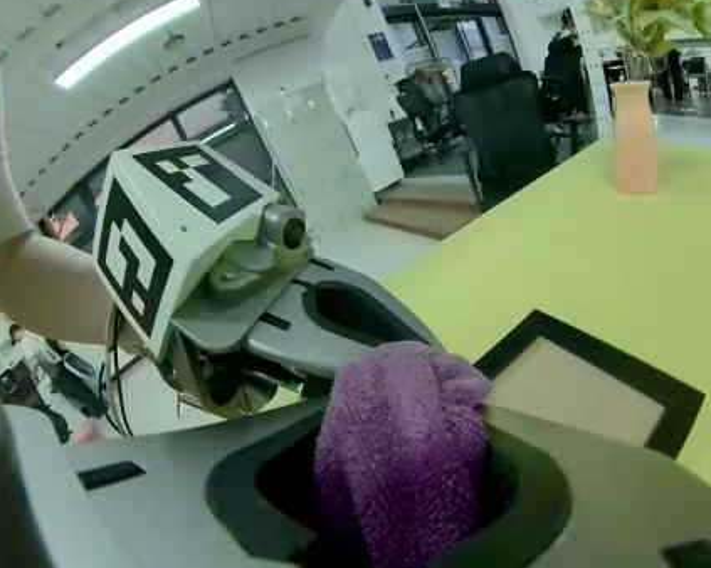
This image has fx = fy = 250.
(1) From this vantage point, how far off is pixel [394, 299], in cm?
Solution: 16.2cm.
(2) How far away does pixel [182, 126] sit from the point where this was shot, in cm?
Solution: 293.7cm.
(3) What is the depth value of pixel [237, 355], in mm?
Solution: 123mm.
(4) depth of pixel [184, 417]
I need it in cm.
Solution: 208.1cm.
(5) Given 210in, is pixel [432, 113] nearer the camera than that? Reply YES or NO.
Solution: YES.
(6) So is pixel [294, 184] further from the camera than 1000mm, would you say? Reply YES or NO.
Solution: YES.
